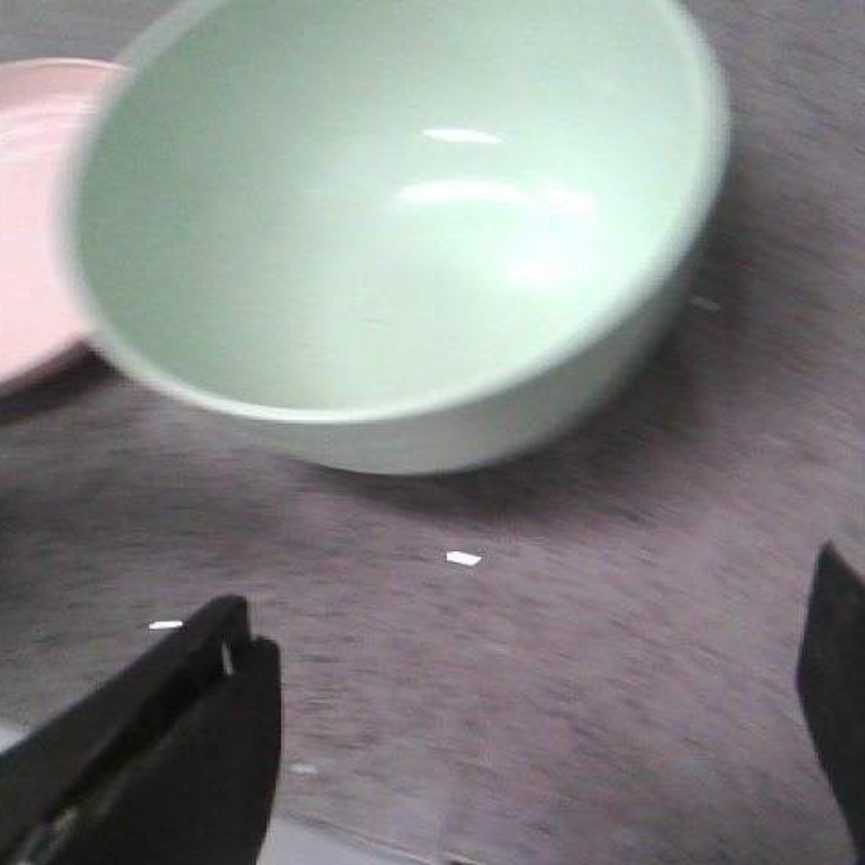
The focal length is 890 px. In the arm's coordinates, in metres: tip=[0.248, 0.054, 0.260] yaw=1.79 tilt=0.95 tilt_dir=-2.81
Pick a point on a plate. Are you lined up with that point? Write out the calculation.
Plate: at (13, 116)
Spot straight below the gripper: (627, 833)
Error right in the image ≈ -0.271 m
Error up in the image ≈ 0.325 m
Image right, in the arm's axes = (cos(yaw), sin(yaw)) = (cos(1.79), sin(1.79)) = (-0.217, 0.976)
Image up, in the arm's axes = (-sin(yaw), cos(yaw)) = (-0.976, -0.217)
Move = error right × image right + error up × image up = -0.271 × (-0.217, 0.976) + 0.325 × (-0.976, -0.217) = (-0.258, -0.335) m
New position = tip + move = (0.248, 0.054) + (-0.258, -0.335) = (-0.010, -0.281) m
Length of the move = √((-0.258)² + (-0.335)²) = 0.423 m
Lined up (within 0.02 m)? 0.423 ≥ 0.02, so no
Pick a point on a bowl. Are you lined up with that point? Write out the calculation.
Bowl: at (386, 233)
Spot straight below the gripper: (627, 833)
Error right in the image ≈ -0.076 m
Error up in the image ≈ 0.215 m
Image right, in the arm's axes = (cos(yaw), sin(yaw)) = (cos(1.79), sin(1.79)) = (-0.217, 0.976)
Image up, in the arm's axes = (-sin(yaw), cos(yaw)) = (-0.976, -0.217)
Move = error right × image right + error up × image up = -0.076 × (-0.217, 0.976) + 0.215 × (-0.976, -0.217) = (-0.193, -0.121) m
New position = tip + move = (0.248, 0.054) + (-0.193, -0.121) = (0.055, -0.067) m
Length of the move = √((-0.193)² + (-0.121)²) = 0.228 m
Lined up (within 0.02 m)? 0.228 ≥ 0.02, so no
